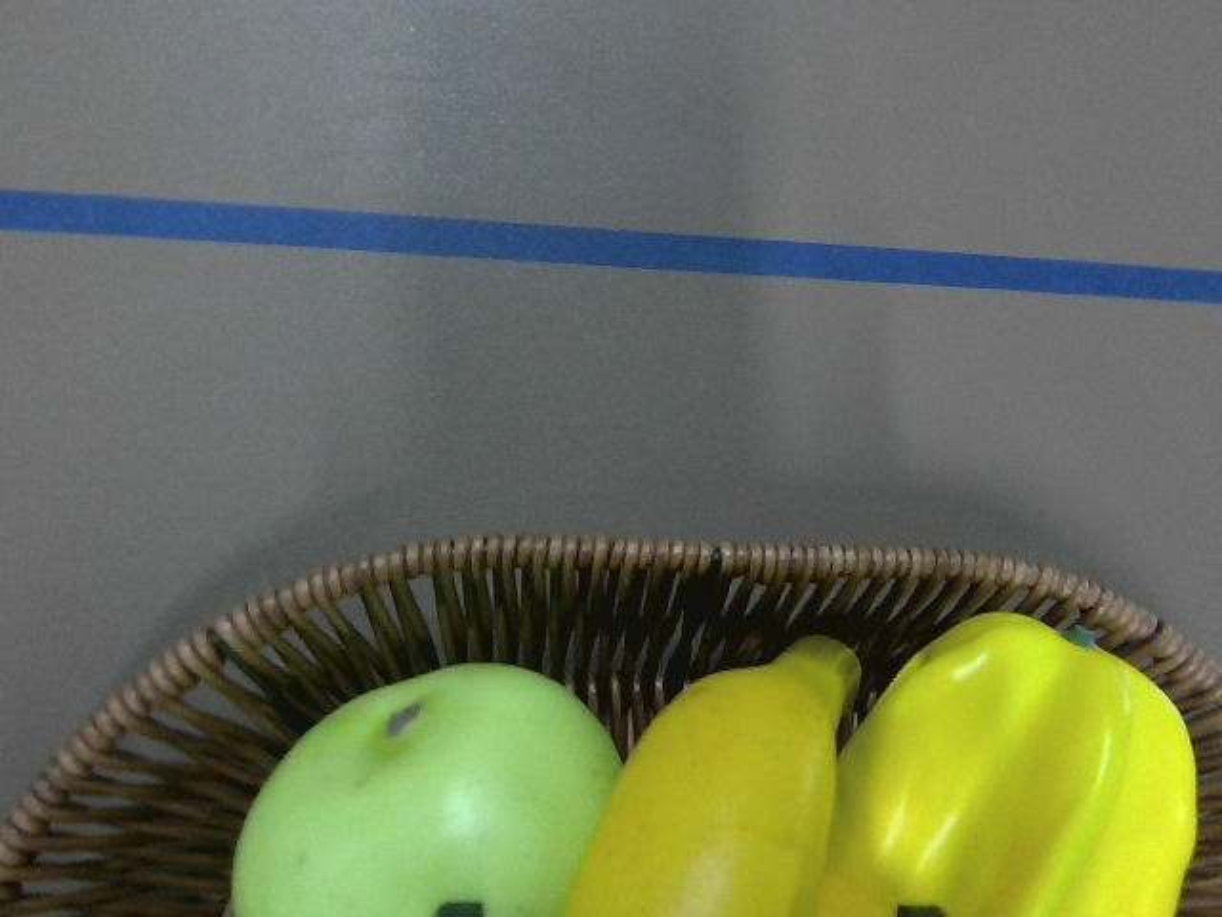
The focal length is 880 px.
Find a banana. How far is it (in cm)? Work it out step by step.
Position in the image: (715, 826)
Opposite edges: (626, 763), (833, 802)
Apparent size = sqrt((833 - 626)^2 + (802 - 763)^2) = 211 px
Real size: about 3.5 cm
Depth = focal length * real size / apparent size = 880 * 3.5 / 211 = 14.6 cm
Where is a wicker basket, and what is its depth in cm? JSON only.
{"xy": [128, 822], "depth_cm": 18.1}
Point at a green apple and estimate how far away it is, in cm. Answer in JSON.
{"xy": [447, 793], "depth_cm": 15.4}
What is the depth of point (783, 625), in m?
0.207
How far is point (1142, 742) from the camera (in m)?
0.174
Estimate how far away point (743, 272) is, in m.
0.242
